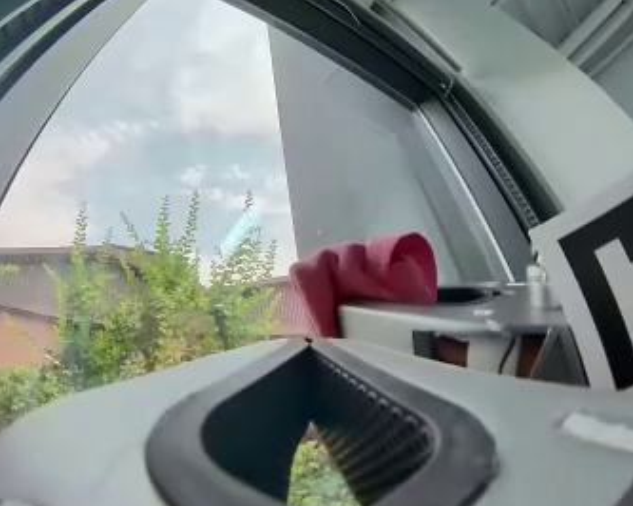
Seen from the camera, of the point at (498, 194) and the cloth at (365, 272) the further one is the point at (498, 194).
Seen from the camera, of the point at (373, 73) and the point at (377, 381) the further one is the point at (373, 73).
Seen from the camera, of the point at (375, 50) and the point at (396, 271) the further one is the point at (375, 50).
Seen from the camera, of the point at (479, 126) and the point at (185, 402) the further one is the point at (479, 126).
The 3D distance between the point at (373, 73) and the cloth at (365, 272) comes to 58 cm.
